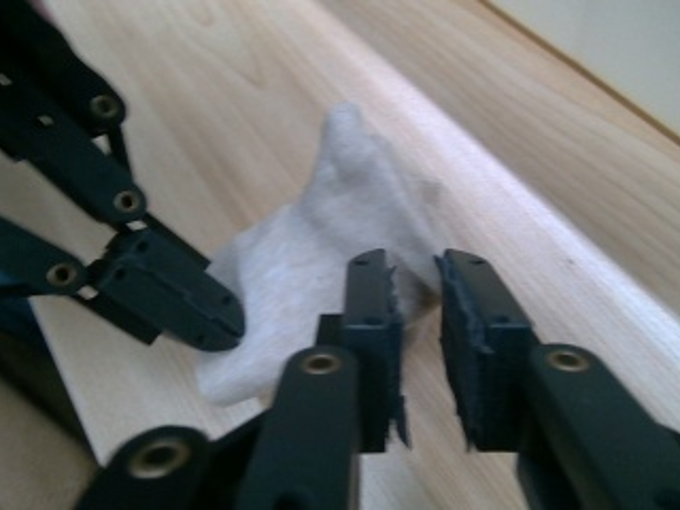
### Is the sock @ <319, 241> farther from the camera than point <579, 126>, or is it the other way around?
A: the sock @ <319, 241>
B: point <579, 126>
B

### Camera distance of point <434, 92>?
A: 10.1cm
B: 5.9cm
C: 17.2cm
C

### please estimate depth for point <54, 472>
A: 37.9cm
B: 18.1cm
B

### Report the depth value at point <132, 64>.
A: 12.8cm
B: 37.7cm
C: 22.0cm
C

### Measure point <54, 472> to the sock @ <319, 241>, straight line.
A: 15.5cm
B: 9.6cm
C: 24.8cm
A

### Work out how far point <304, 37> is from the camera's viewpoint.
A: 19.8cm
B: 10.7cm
A

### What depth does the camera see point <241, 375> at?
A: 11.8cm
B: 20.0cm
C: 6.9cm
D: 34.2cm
A

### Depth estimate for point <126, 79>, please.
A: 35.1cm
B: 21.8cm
B

